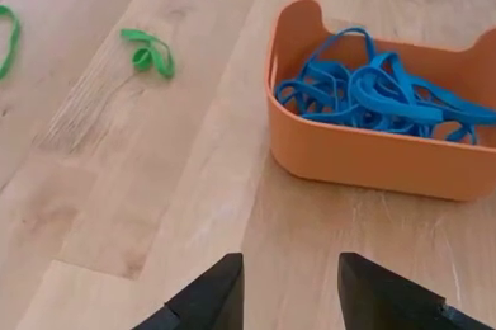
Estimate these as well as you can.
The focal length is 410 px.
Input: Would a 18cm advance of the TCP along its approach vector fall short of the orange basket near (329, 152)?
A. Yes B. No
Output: B.
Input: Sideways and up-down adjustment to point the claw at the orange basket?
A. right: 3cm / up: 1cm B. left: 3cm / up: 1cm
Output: A.
